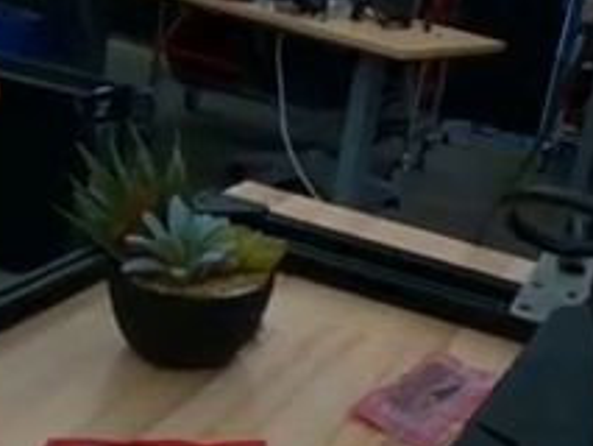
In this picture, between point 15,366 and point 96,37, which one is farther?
point 96,37

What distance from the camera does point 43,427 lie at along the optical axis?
1.711 feet

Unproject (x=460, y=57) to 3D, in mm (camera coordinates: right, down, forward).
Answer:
(486, -492, 2630)

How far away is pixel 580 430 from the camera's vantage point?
71 millimetres

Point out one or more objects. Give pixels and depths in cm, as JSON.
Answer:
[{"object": "plant", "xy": [182, 255], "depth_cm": 54.7}]

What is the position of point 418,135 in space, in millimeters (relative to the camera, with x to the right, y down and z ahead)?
(486, -346, 3541)

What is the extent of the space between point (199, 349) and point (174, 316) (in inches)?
1.20

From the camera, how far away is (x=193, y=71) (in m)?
3.598

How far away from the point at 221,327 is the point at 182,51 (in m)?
3.144

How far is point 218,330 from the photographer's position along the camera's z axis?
1.873ft

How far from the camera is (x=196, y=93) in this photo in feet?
12.578

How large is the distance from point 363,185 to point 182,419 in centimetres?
252.3

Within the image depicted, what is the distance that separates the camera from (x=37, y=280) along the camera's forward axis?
653 millimetres

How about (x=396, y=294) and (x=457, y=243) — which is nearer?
(x=396, y=294)

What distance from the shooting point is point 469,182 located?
11.878 feet

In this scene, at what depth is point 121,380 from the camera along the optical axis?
0.573 meters

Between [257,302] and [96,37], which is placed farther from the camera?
[96,37]

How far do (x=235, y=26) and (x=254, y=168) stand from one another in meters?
0.539
